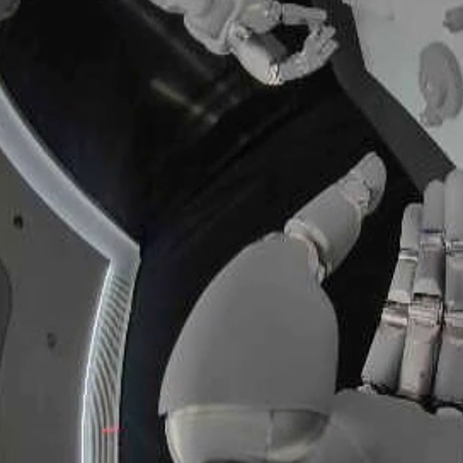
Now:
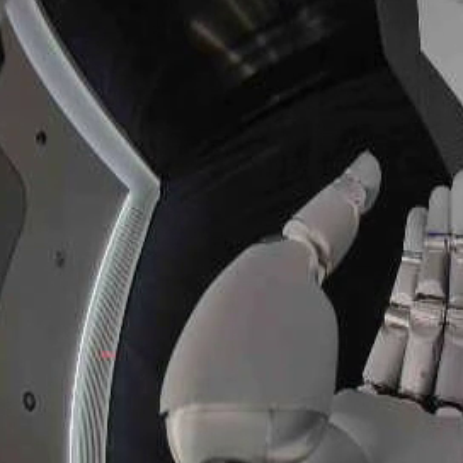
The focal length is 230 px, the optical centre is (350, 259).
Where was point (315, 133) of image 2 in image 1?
[284, 169]
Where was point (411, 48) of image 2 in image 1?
[357, 70]
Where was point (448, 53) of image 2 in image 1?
[389, 68]
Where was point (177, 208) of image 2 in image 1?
[159, 268]
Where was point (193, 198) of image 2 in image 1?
[173, 256]
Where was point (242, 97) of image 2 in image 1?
[209, 148]
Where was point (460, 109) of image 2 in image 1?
[409, 118]
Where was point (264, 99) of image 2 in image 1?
[231, 145]
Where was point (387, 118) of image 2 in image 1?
[350, 139]
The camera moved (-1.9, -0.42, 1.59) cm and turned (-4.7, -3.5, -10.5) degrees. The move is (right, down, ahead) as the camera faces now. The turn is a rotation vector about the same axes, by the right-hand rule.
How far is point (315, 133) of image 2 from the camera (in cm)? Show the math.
Same point in image 1: (284, 169)
Lens distortion: too large to triangulate
Estimated depth ~ 122.2 cm
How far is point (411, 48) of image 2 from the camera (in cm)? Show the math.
Same point in image 1: (357, 70)
Lens distortion: too large to triangulate
Estimated depth ~ 40.2 cm
